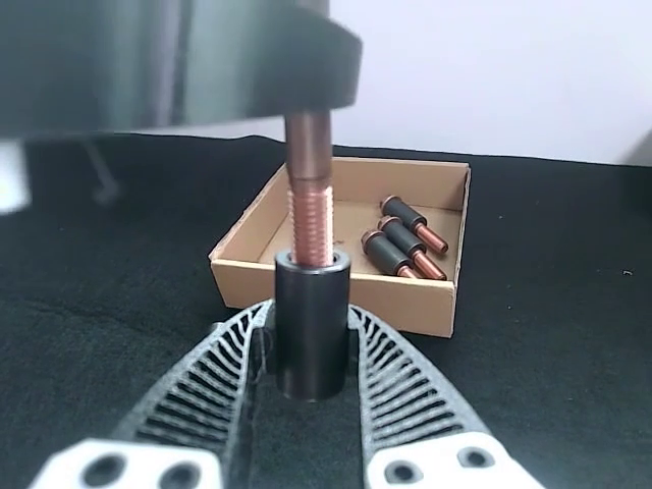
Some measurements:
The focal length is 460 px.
the dark metal sleeve at pixel 311,343 span across:
1.8 centimetres
the cardboard box depth (from camera):
27.7 centimetres
